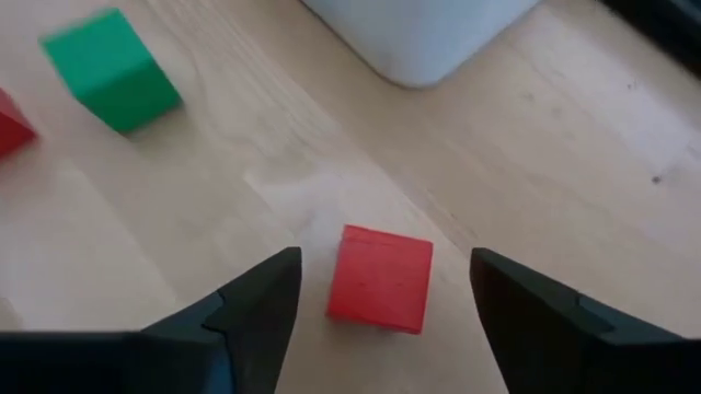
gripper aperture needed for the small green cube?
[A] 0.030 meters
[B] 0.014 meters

A

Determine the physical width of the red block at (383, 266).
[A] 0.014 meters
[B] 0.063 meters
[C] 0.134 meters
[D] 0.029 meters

D

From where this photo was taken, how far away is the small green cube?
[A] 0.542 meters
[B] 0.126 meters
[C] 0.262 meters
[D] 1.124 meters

B

